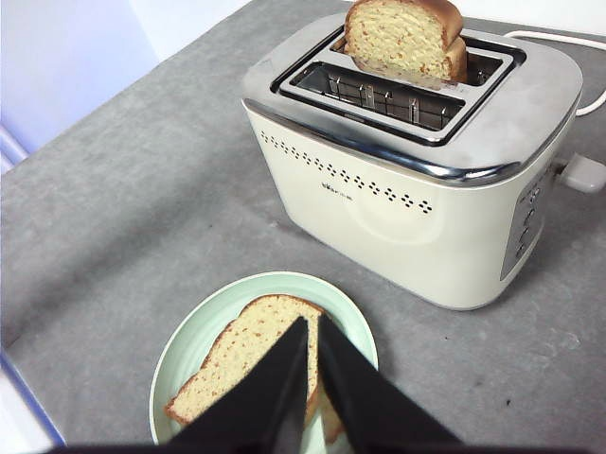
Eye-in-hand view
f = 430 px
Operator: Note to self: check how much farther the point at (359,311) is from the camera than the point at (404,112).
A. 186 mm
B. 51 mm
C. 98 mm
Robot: B
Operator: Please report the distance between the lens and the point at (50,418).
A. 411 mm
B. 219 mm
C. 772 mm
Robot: A
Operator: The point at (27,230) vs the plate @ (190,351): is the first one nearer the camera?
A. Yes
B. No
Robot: B
